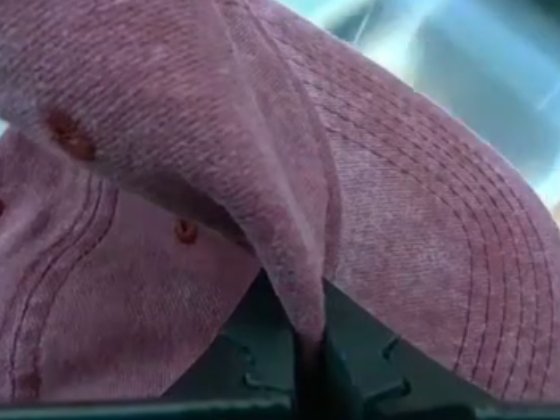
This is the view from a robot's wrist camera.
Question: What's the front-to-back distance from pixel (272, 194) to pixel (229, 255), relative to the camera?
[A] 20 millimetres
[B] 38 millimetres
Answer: A

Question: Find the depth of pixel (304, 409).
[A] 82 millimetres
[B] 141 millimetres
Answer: A

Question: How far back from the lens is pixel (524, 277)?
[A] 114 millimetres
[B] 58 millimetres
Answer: A

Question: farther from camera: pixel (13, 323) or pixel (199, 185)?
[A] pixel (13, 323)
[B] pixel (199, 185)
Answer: A

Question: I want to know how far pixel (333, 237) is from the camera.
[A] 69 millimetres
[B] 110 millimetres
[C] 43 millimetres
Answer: B

